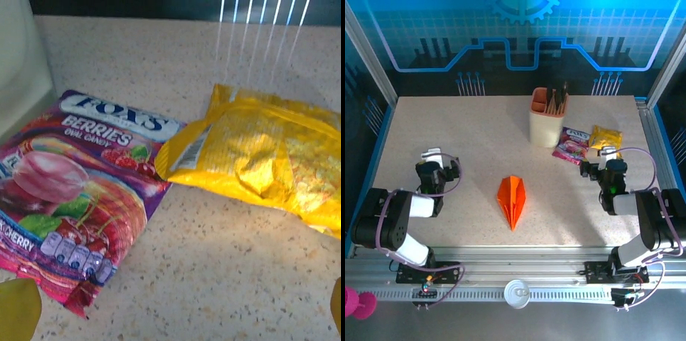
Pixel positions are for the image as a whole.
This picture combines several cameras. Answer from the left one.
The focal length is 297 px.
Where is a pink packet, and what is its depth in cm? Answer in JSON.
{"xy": [63, 200], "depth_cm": 16.5}
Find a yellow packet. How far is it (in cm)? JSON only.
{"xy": [278, 161], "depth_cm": 17.1}
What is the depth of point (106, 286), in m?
0.165
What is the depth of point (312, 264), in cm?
17.7
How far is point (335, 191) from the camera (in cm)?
16.8
